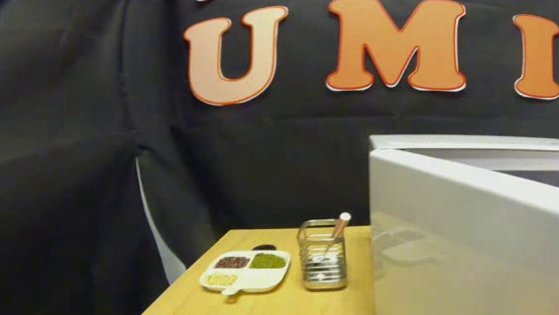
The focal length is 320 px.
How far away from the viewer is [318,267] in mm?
496

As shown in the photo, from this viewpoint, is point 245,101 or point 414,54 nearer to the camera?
point 414,54

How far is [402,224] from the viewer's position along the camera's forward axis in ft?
0.852

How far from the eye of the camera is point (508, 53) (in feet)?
2.188

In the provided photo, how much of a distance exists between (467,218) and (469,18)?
80.3 cm

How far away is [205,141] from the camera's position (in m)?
0.973

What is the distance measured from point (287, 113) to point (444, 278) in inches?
28.58

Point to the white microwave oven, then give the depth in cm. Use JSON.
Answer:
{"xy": [524, 151], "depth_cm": 28.5}

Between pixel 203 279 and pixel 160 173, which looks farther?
pixel 160 173

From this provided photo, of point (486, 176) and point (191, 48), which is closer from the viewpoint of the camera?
point (486, 176)

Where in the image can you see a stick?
(341, 224)

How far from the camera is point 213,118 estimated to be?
37.48 inches

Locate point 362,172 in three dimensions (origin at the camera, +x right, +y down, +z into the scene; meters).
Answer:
(0.222, 0.044, 0.825)

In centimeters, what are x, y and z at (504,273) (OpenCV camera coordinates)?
(11.7, 7.0, 12.7)

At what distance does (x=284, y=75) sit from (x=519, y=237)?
2.628 feet

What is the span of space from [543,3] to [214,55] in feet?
3.306

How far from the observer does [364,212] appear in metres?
0.842

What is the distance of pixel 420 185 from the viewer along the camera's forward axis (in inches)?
8.85

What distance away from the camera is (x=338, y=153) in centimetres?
84.0
